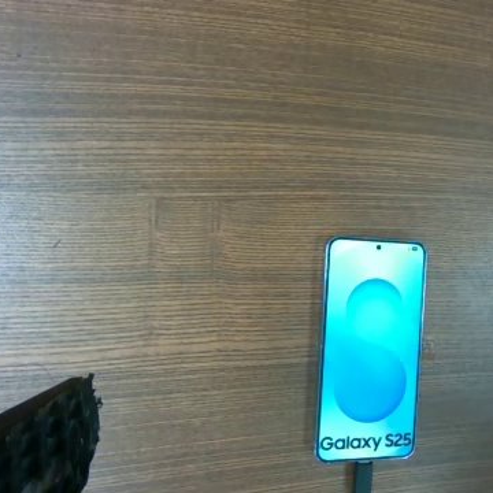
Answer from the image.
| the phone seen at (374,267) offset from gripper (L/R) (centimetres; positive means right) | 4.1 |
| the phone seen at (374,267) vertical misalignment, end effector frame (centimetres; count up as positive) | -6.8 |
